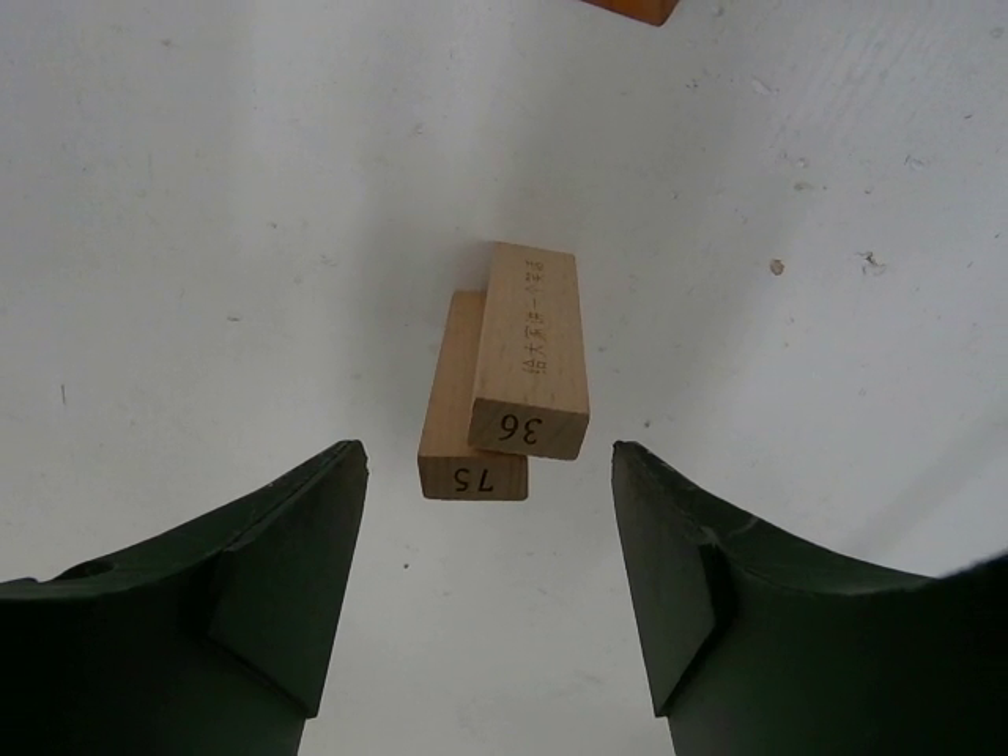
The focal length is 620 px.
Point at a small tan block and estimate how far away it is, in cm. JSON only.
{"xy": [529, 394], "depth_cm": 12.9}
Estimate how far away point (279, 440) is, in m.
0.237
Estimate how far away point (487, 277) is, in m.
0.191
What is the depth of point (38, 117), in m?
0.166
